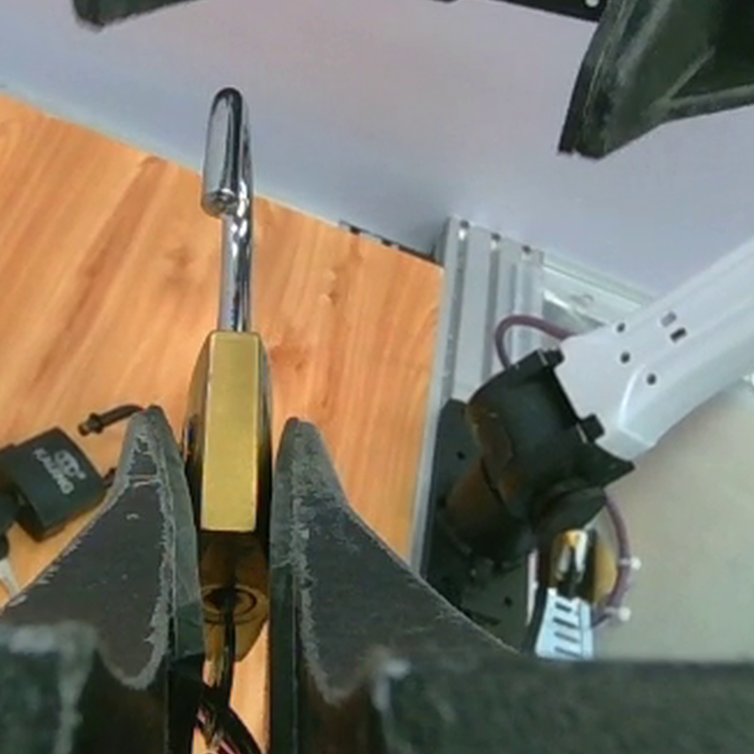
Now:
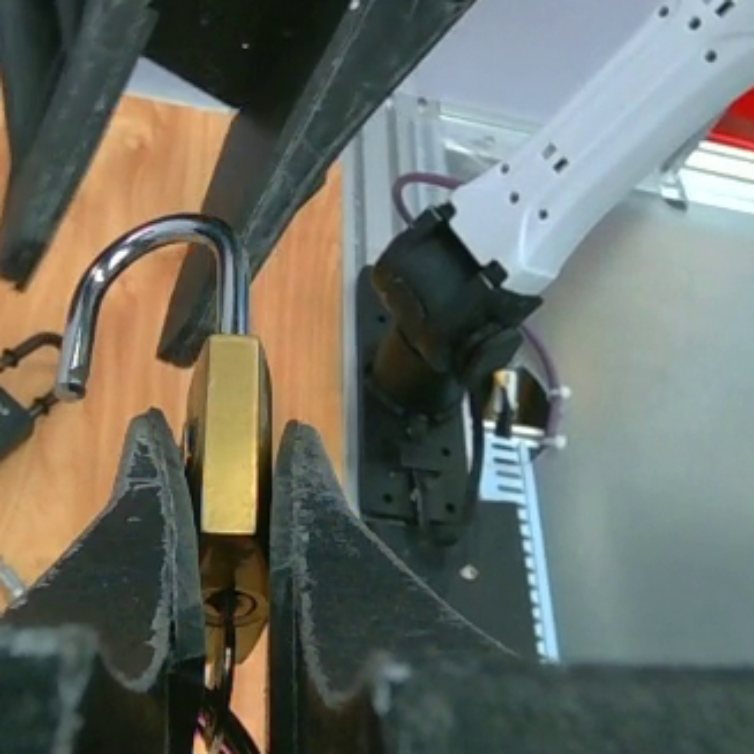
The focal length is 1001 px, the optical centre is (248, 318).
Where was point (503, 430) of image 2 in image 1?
[567, 590]
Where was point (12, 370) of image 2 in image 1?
[96, 435]
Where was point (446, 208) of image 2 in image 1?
[554, 355]
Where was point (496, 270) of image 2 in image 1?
[594, 425]
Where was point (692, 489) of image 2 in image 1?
out of view
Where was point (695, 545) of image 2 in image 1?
hidden
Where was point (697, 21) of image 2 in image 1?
out of view
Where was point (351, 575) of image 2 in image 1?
on the gripper
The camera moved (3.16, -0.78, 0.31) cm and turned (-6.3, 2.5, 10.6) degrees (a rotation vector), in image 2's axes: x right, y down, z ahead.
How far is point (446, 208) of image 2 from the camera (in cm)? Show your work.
In image 1: (554, 355)
Lens distortion: small
With the camera's turn undone = (554, 355) rotated by (6.3, -2.5, -10.6) degrees = (500, 193)
Shift in x = 500 − 446 = 54 px
Pixels from centre = 500 − 248 = 252 px
Depth = (focal length × move right − pixels from centre × move ahead) / shift = (1001 × 3.16 − 252 × 0.31) / 54 = (3163.16 − 78.12) / 54 = 3085.04 / 54 = 57.1 cm
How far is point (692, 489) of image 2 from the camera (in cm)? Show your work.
In image 1: out of view, so can't triangulate
Depth ≈ 67.6 cm
